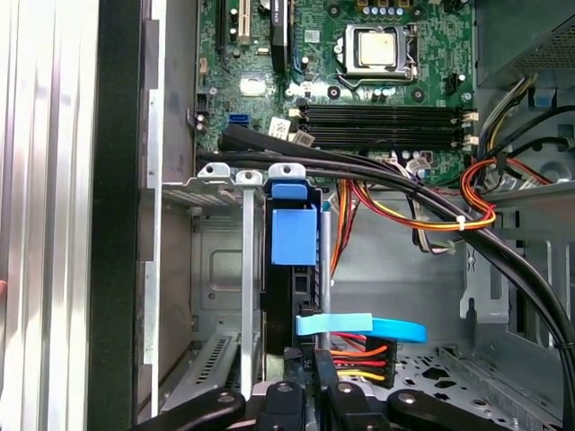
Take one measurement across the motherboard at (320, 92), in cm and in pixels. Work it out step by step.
True span ≈ 24.5 cm
Endpoints: (196, 92), (473, 92)
Span in the image = 473 − 196 = 277 px
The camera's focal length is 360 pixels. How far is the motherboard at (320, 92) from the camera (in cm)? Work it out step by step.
Depth = focal length × true span ÷ span in the image = 360 × 24.5 ÷ 277 = 31.8 cm
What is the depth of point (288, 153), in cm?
23.7
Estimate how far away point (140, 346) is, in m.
0.150
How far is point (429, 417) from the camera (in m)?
0.094
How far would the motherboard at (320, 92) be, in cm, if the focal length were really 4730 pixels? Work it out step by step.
Depth = focal length × true span ÷ span in the image = 4730 × 24.5 ÷ 277 = 418.4 cm
